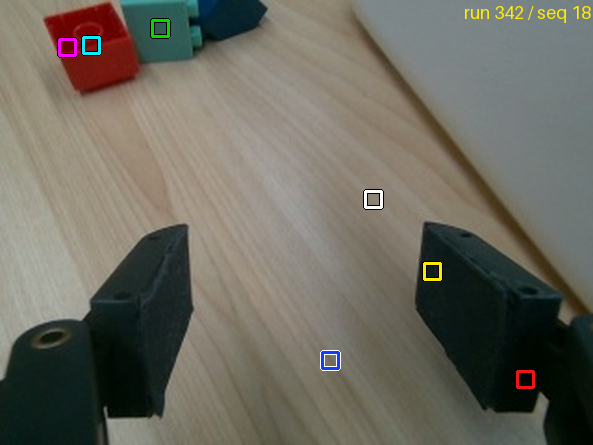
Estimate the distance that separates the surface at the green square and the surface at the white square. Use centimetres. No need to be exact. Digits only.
13
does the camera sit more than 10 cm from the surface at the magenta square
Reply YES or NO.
YES.
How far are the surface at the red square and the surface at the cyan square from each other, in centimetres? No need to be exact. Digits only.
20
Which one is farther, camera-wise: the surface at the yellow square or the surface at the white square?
surface at the white square
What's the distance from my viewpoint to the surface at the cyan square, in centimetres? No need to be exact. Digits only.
17
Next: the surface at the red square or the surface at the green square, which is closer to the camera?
surface at the red square
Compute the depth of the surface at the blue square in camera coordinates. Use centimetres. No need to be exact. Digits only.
13
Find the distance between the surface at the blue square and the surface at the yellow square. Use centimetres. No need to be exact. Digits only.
5
